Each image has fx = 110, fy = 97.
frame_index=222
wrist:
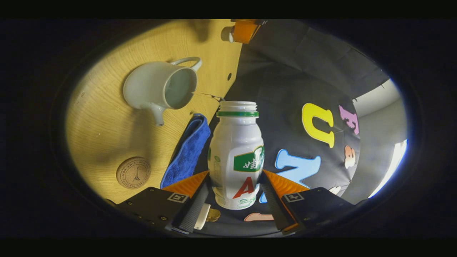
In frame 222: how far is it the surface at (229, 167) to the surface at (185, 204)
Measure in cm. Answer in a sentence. The estimated distance from the surface at (185, 204) to the surface at (229, 167) is 5.6 cm.
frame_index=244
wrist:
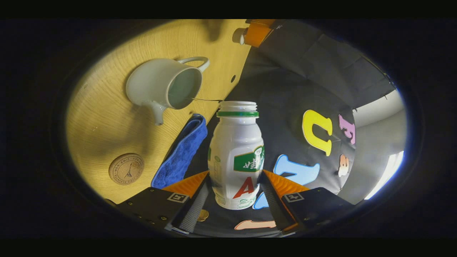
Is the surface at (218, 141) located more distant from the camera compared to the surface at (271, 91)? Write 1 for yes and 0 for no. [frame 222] 0
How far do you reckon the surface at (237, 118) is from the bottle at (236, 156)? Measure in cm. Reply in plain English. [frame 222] Straight-line distance, the surface at (237, 118) to the bottle at (236, 156): 3.8 cm.
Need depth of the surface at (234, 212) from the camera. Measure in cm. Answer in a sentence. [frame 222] From where the picture was taken, the surface at (234, 212) is about 40.8 cm away.
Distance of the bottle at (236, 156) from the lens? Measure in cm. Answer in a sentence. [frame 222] Seen from the camera, the bottle at (236, 156) lies at a depth of 9.5 cm.
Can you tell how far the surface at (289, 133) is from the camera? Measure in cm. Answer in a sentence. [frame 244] The surface at (289, 133) has a depth from the camera of 48.5 cm.
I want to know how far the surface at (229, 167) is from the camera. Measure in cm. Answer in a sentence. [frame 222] Measured from the camera, the surface at (229, 167) is 9.7 cm away.
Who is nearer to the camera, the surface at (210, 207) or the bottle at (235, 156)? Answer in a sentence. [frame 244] Of the two, the surface at (210, 207) and the bottle at (235, 156), the one nearest the camera is the bottle at (235, 156).
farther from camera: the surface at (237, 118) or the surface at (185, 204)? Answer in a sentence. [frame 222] Of the pair the surface at (237, 118) and the surface at (185, 204), the one farther out is the surface at (237, 118).
